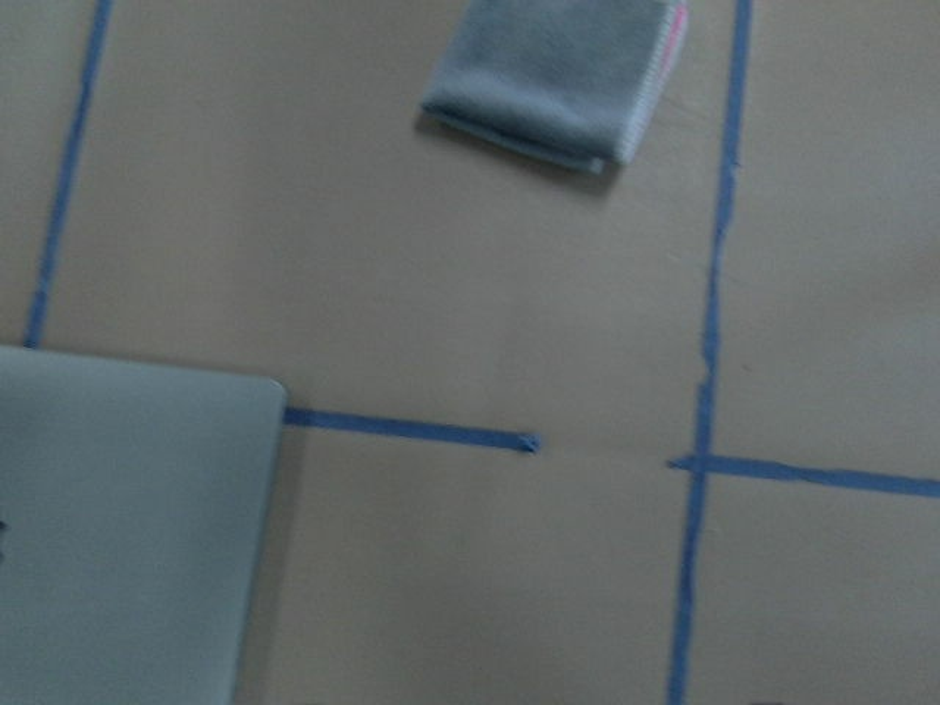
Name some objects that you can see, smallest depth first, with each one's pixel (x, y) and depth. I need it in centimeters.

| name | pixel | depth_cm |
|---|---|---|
| silver laptop | [134, 497] | 38.3 |
| blue tape strip | [732, 466] | 38.3 |
| blue tape strip | [526, 442] | 38.5 |
| blue tape strip | [711, 334] | 39.4 |
| gray folded cloth | [576, 84] | 39.6 |

